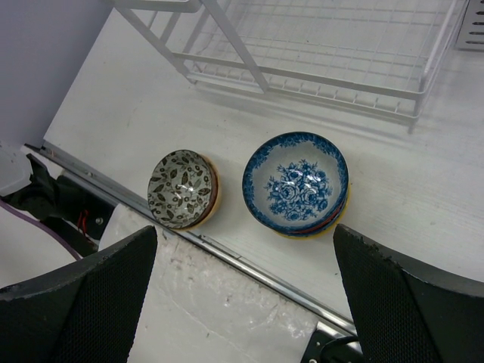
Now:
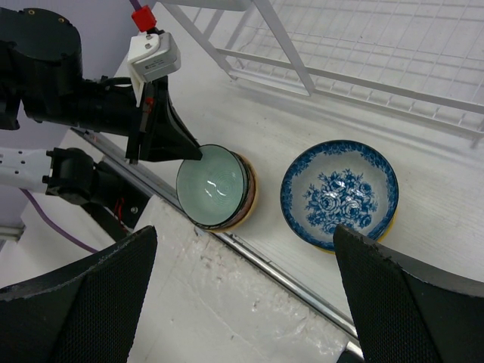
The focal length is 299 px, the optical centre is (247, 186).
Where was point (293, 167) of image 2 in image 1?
[252, 160]
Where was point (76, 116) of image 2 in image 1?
moved
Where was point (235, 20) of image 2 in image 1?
[190, 28]
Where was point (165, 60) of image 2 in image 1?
moved
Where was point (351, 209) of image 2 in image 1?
[309, 196]
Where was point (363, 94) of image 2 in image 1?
[313, 92]
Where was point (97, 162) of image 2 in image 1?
[55, 177]
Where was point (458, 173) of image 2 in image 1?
[401, 156]
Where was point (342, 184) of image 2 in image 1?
[300, 173]
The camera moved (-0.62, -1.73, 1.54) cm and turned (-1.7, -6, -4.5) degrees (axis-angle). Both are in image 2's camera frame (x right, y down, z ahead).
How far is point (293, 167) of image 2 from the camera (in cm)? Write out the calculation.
In image 1: (252, 160)
Lens distortion: small
Without the rotation = (252, 160) rotated by (1.7, 6, 4.5) degrees = (286, 153)
Shift in y = 153 - 167 = -14 px
Pixels from centre = 153 - 186 = -33 px
Depth = (focal length * move down - pixels from centre * move ahead) / shift = (299 * (-1.73) - (-33) * 1.54) / (-14) = (-517.27 - (-50.82)) / (-14) = -466.45 / (-14) = 33.3 cm
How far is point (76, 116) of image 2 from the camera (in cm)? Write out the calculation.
In image 1: it moved, so can't triangulate
Depth by eye ≈ 31.5 cm
